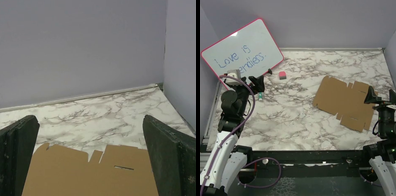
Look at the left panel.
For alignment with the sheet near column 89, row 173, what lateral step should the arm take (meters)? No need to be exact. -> 0.01 to the left
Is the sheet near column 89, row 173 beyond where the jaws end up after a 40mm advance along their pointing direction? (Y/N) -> Y
